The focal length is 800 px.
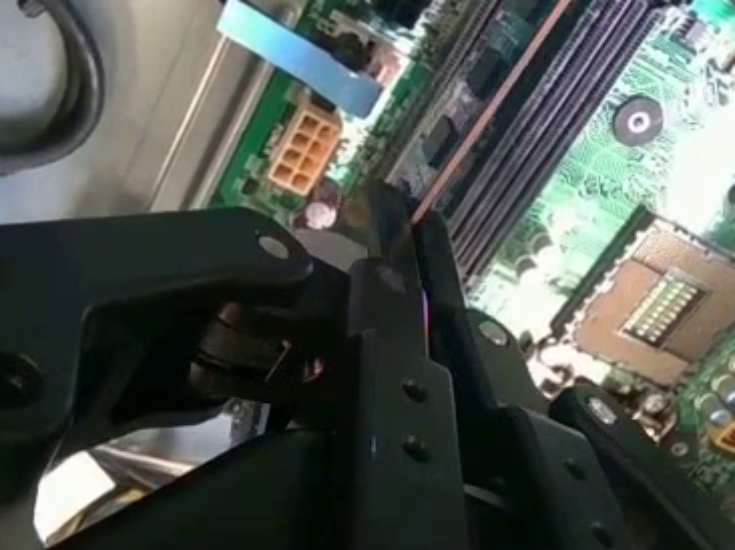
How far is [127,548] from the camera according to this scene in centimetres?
6.6

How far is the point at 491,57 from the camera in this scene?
0.172 m

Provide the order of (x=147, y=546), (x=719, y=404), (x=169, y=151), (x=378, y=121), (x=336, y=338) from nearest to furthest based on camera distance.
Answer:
(x=147, y=546) < (x=336, y=338) < (x=378, y=121) < (x=169, y=151) < (x=719, y=404)

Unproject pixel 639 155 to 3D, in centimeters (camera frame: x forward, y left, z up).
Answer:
(19.0, -6.5, 2.9)

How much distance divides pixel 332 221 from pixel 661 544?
0.107 meters

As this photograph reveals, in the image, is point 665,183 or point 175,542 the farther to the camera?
point 665,183

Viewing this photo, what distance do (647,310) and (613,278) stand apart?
0.016m

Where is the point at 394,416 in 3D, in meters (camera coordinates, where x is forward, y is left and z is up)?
(0.087, -0.003, -0.015)

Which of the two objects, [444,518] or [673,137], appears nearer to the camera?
[444,518]

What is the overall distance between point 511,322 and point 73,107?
123mm

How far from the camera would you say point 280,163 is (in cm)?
17.7

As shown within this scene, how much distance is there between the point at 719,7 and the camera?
17.3 cm

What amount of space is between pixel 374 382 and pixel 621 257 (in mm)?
129

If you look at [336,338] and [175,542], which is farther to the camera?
[336,338]

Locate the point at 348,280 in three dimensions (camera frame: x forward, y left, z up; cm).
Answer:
(12.2, 0.3, -0.1)

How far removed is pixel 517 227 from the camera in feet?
0.651

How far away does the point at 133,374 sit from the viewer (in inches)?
3.99

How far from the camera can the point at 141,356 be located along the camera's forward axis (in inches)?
3.96

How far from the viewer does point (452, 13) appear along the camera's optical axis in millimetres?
169

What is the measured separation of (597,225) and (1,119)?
15.1 centimetres

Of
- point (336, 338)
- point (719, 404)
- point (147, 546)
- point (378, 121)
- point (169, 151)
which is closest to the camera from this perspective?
point (147, 546)

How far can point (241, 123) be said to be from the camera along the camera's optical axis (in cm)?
18.7

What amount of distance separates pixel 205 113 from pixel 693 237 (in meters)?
0.126
